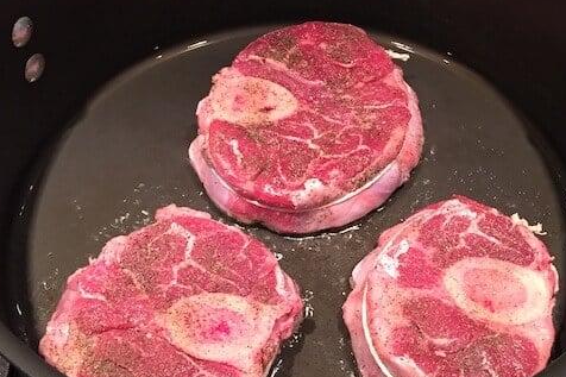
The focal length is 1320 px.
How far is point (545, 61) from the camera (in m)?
0.638
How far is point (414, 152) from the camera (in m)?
0.630
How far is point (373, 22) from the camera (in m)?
0.686
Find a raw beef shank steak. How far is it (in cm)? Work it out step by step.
Pixel: (176, 320)
Opposite edges: (43, 337), (300, 308)
Span in the image = sqrt((300 - 43)^2 + (337 - 308)^2) = 259 px
Real span: about 11.0 cm
Distance = focal length * real span / span in the image = 1320 * 11.0 / 259 = 56.1 cm
